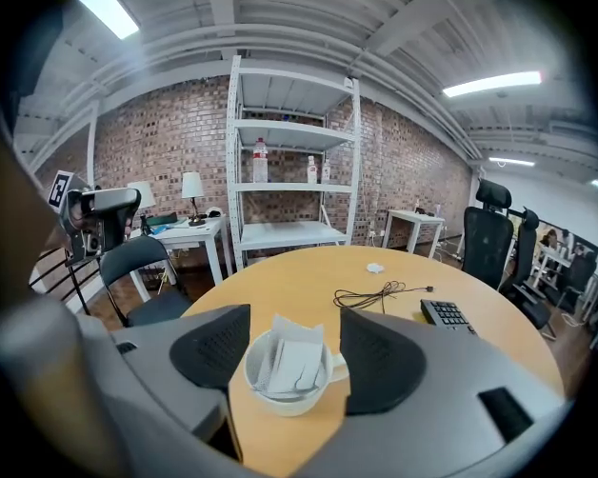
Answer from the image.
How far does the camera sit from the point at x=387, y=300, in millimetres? ~310 mm
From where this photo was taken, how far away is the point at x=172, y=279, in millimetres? ~1319 mm
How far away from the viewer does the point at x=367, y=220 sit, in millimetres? ~1954 mm
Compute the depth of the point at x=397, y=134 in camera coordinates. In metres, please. ~1.607 m
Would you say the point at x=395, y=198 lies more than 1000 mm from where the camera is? yes
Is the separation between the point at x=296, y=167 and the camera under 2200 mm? yes
